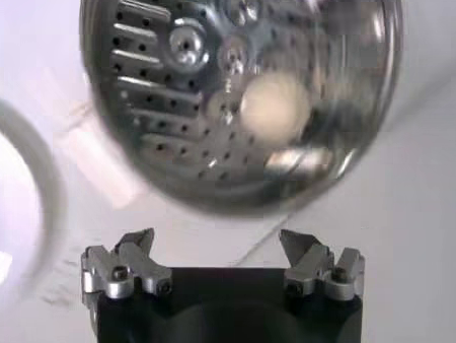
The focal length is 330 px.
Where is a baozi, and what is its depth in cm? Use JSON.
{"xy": [275, 106], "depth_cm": 32.3}
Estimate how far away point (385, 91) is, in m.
0.320
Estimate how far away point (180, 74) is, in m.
0.334
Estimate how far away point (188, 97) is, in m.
0.342
